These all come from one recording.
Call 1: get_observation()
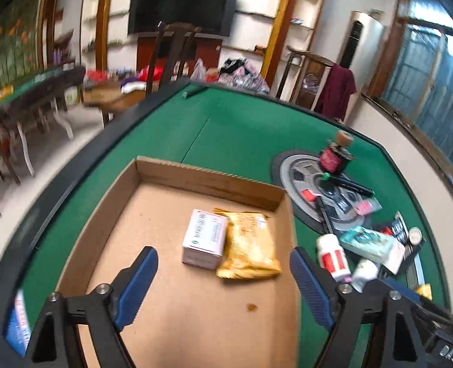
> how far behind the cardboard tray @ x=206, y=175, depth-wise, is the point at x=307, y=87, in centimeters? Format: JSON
{"answer_cm": 86.9}
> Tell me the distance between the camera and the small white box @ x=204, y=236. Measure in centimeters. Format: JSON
{"answer_cm": 16.6}
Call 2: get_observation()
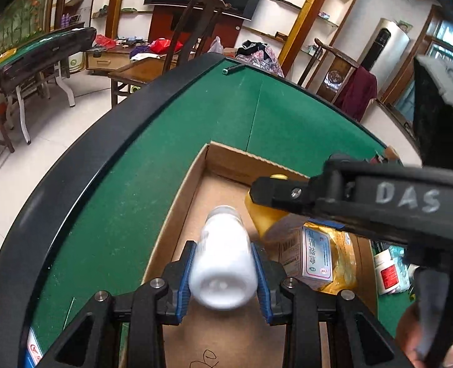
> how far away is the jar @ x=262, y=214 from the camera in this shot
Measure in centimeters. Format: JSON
{"answer_cm": 12.6}
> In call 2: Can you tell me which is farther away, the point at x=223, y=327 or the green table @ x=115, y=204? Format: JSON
{"answer": "green table @ x=115, y=204"}
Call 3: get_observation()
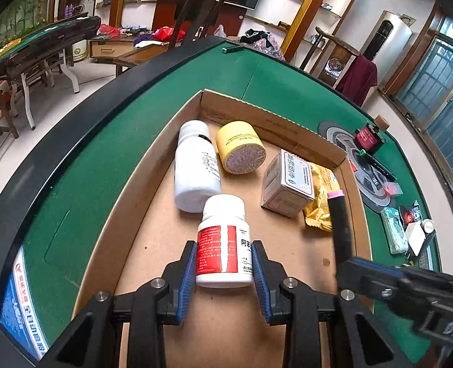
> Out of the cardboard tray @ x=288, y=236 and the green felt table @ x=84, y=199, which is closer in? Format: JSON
{"answer": "green felt table"}
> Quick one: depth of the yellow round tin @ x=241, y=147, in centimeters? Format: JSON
{"answer_cm": 15.4}
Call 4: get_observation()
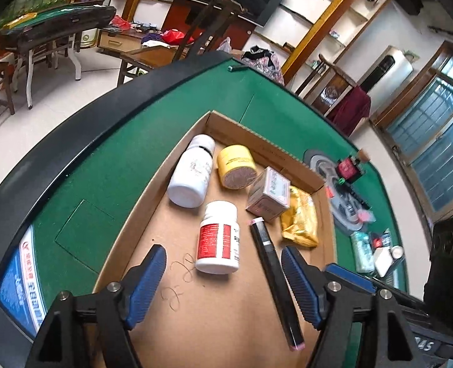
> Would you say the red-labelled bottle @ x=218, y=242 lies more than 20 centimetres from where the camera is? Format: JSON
{"answer": false}
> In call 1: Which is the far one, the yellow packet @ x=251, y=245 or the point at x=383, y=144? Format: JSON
{"answer": "point at x=383, y=144"}
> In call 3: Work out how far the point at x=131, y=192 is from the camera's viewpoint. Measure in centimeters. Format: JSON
{"answer_cm": 11.3}
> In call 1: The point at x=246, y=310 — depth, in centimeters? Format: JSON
{"answer_cm": 15.5}
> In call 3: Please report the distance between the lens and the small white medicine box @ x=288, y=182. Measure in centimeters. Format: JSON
{"answer_cm": 14.4}
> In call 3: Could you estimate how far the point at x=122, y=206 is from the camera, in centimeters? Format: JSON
{"answer_cm": 10.5}
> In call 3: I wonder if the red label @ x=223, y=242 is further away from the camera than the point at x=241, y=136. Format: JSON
{"answer": false}
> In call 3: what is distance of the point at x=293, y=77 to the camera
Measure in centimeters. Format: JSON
{"answer_cm": 47.4}
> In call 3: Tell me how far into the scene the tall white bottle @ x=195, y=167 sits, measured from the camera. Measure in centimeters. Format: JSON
{"answer_cm": 12.9}
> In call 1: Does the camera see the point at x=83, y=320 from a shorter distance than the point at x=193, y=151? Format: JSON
{"answer": true}
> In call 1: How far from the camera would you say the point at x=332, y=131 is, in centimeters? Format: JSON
{"answer_cm": 55.1}
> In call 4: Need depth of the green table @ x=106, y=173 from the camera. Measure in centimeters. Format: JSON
{"answer_cm": 16.4}
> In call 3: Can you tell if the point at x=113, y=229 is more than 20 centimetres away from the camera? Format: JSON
{"answer": false}
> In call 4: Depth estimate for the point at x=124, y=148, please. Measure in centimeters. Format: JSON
{"answer_cm": 19.1}
